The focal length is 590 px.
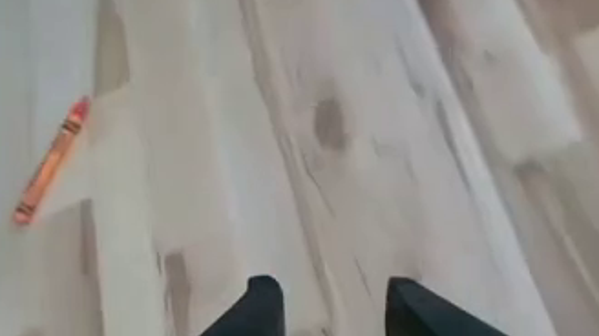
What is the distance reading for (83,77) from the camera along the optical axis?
0.406m

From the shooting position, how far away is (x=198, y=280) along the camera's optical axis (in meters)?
0.312

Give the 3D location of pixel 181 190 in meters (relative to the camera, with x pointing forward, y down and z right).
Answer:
(0.338, 0.013, -0.067)

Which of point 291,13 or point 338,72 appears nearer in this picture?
point 338,72

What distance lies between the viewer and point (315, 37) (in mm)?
343

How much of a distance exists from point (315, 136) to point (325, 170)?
22mm

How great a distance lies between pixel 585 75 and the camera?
27.5cm

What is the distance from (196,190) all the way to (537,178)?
17.9 centimetres

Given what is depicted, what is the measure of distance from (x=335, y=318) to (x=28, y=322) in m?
0.193

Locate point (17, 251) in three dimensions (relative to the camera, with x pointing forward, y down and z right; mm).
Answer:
(369, 53, -180)

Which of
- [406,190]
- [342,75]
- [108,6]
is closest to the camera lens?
[406,190]

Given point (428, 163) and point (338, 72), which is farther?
point (338, 72)

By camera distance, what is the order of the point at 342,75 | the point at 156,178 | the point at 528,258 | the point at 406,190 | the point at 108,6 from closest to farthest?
1. the point at 528,258
2. the point at 406,190
3. the point at 342,75
4. the point at 156,178
5. the point at 108,6

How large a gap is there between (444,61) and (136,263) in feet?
0.658

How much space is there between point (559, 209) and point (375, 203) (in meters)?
0.083

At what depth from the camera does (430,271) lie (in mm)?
268

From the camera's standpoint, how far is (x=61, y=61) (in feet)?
1.382

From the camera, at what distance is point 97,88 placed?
396 mm

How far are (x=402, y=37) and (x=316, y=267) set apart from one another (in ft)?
0.430

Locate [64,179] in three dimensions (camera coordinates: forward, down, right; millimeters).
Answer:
(377, 8, -151)

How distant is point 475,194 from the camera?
0.273 m

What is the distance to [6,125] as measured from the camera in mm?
419

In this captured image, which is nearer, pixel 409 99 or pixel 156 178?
pixel 409 99
